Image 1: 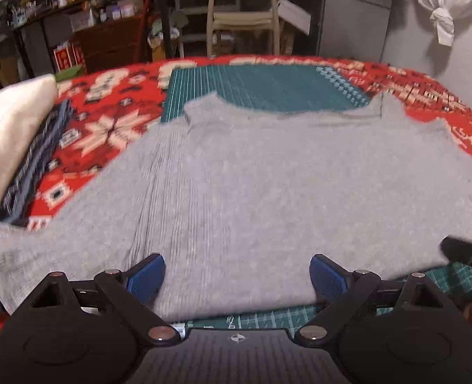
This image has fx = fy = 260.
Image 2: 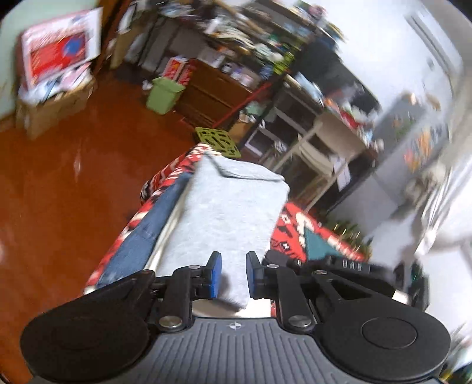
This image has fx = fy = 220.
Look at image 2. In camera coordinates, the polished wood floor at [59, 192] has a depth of 2.2 ft.
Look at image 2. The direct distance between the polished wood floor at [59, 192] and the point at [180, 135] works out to 3.1 ft.
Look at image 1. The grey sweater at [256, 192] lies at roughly 0.6 ft from the camera.
